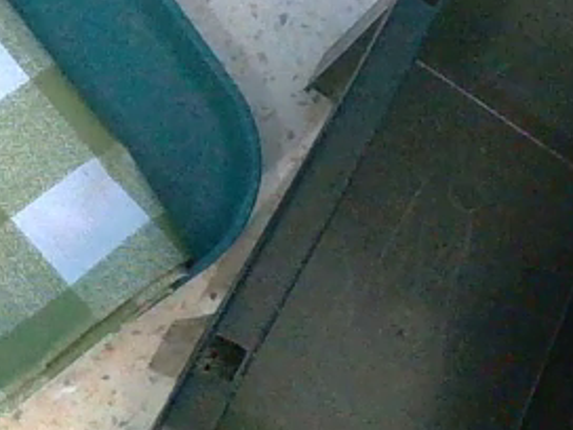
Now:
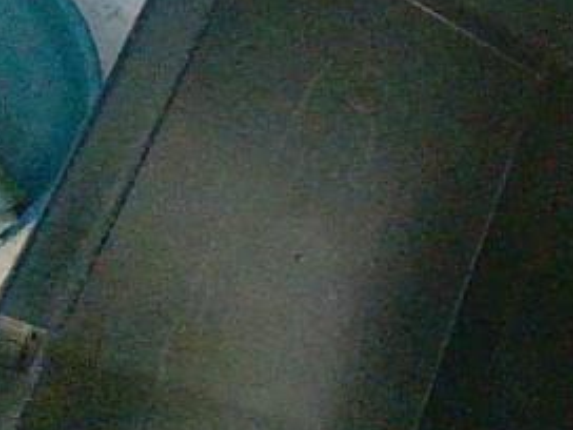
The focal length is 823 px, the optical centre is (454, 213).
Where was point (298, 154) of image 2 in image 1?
[407, 243]
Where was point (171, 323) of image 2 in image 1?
[291, 377]
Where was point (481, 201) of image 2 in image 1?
[557, 297]
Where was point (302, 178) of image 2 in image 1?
[409, 263]
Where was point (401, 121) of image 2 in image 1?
[494, 222]
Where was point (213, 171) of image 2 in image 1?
[338, 250]
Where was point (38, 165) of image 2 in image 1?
[203, 230]
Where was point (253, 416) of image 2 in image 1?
out of view
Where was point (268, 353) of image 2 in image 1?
[369, 412]
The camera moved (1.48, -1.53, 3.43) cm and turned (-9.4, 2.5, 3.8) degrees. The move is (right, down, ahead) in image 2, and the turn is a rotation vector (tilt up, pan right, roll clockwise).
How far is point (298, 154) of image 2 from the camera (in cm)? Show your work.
In image 1: (407, 243)
Lens distortion: small
Corrected for the turn = (407, 243) rotated by (9.4, -2.5, -3.8) degrees = (368, 112)
Parallax in x = 368 - 298 = 70 px
Pixels from centre = 368 - 454 = -86 px
Depth = (focal length × move right - pixels from centre × move ahead) / parallax = (823 × 1.48 - (-86) × 3.43) / 70 = (1218.04 - (-294.98)) / 70 = 1513.02 / 70 = 21.6 cm
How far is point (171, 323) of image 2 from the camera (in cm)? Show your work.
In image 1: (291, 377)
Lens distortion: small
Corrected for the turn = (291, 377) rotated by (9.4, -2.5, -3.8) degrees = (264, 252)
Parallax in x = 264 - 171 = 93 px
Pixels from centre = 264 - 454 = -190 px
Depth = (focal length × move right - pixels from centre × move ahead) / parallax = (823 × 1.48 - (-190) × 3.43) / 93 = (1218.04 - (-651.7)) / 93 = 1869.74 / 93 = 20.1 cm
